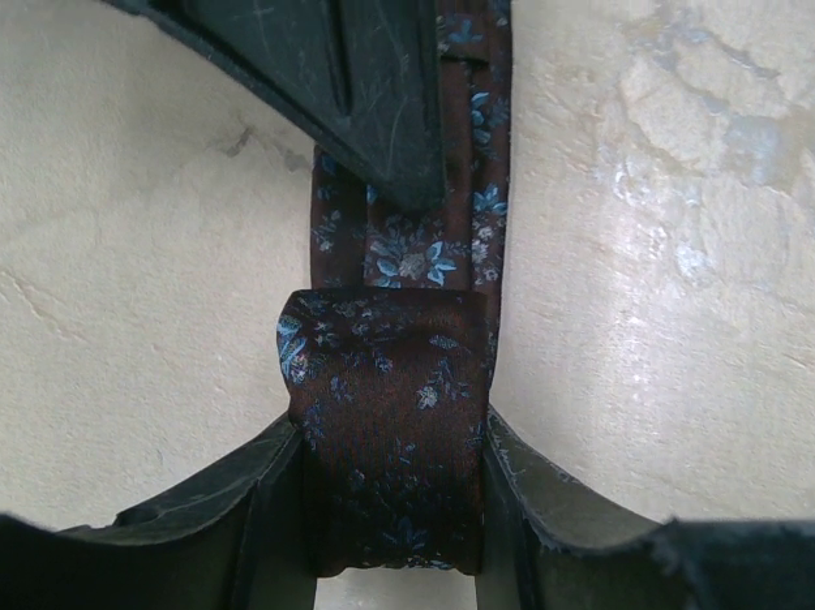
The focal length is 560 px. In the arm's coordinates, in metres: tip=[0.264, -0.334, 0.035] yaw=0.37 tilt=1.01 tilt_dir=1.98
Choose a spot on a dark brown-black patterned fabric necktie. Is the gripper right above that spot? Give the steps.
Dark brown-black patterned fabric necktie: pixel (386, 333)
Spot straight below the gripper: (399, 407)
Offset right in the picture ≈ -0.001 m
Offset up in the picture ≈ 0.017 m
Picture right, in the arm's axes = (cos(yaw), sin(yaw)) = (cos(0.37), sin(0.37)) = (0.932, 0.362)
Picture up, in the arm's axes = (-sin(yaw), cos(yaw)) = (-0.362, 0.932)
Move = offset right * picture right + offset up * picture up = -0.001 * (0.932, 0.362) + 0.017 * (-0.362, 0.932) = (-0.007, 0.015) m
New position = tip + move = (0.264, -0.334) + (-0.007, 0.015) = (0.257, -0.319) m
Length of the move = sqrt((-0.007)^2 + 0.015^2) = 0.017 m
Lined up (within 0.02 m)? 0.017 < 0.02, so yes
